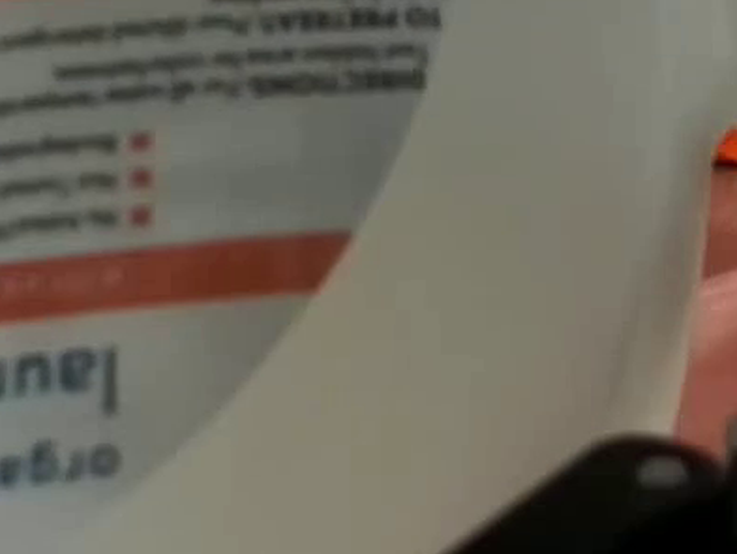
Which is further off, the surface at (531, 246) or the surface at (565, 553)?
the surface at (531, 246)
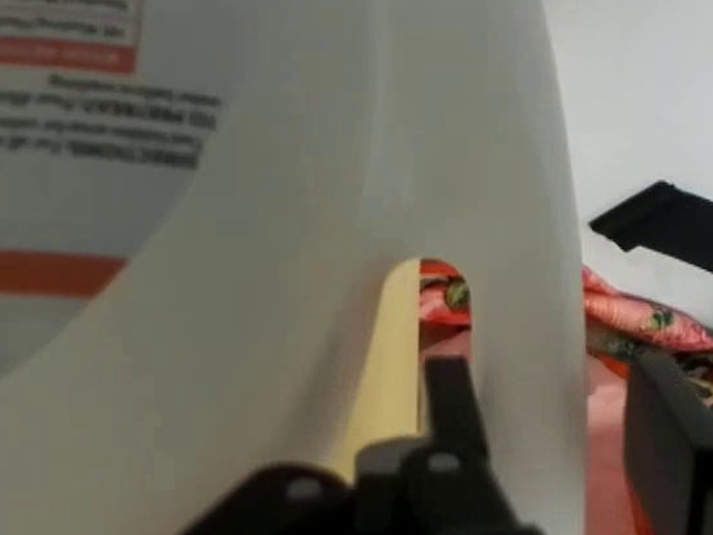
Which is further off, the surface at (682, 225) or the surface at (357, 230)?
the surface at (682, 225)
